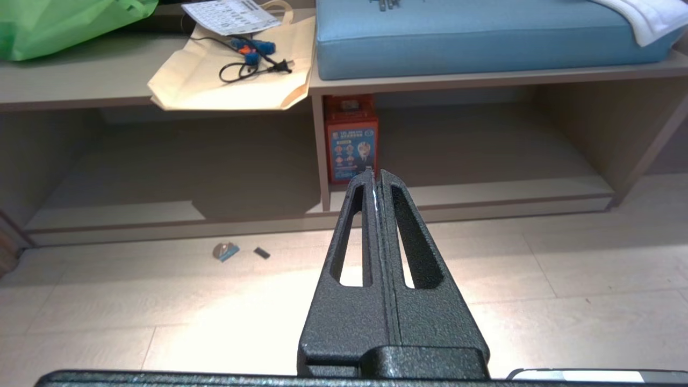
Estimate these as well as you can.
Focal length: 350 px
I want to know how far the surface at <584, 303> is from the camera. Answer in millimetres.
About 796 millimetres.
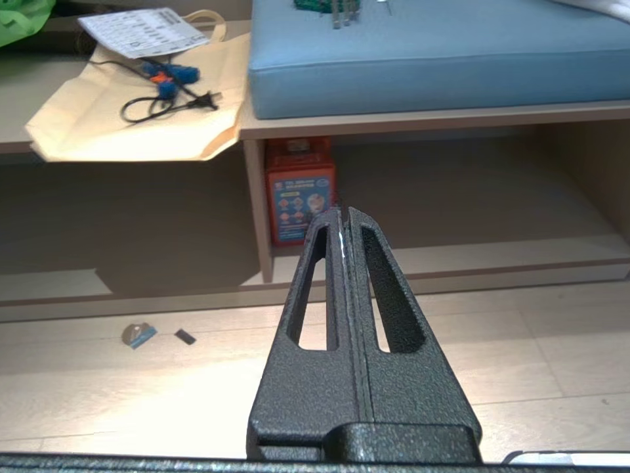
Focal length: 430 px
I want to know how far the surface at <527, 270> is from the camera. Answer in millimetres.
About 902 millimetres.
